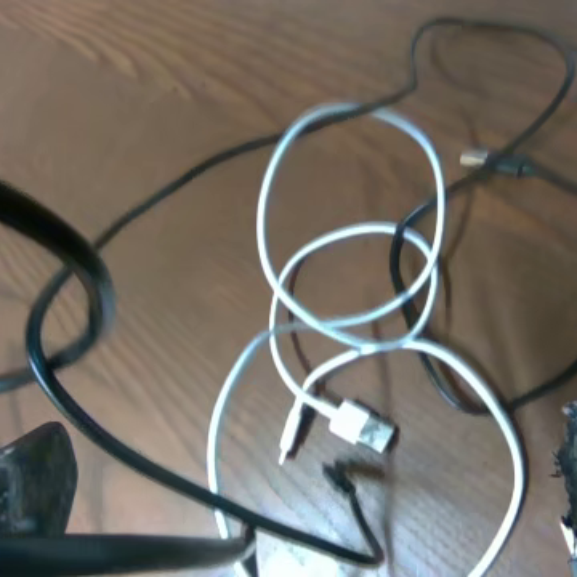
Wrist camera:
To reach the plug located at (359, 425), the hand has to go right.
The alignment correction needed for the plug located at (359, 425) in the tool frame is 2 centimetres right and 8 centimetres down.
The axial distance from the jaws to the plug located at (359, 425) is 12 centimetres.
